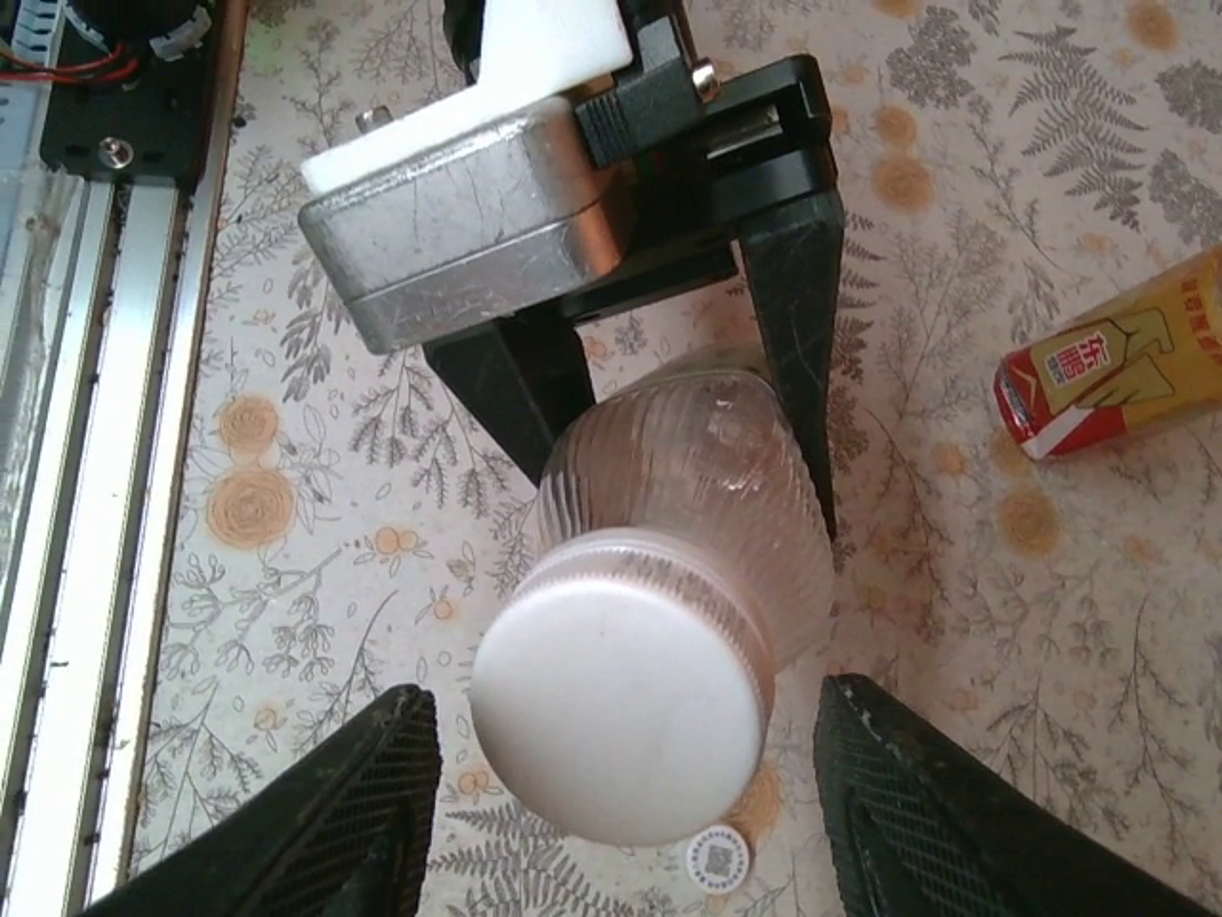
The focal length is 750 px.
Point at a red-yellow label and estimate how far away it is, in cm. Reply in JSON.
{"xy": [1127, 363], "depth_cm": 33.3}
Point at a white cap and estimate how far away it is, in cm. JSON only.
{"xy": [621, 707], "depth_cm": 9.4}
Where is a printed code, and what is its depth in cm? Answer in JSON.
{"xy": [716, 860], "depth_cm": 32.9}
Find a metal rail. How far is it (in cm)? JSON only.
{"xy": [77, 478], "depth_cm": 33.7}
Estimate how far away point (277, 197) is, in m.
0.39
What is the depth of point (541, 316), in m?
0.20
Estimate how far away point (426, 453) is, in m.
0.37
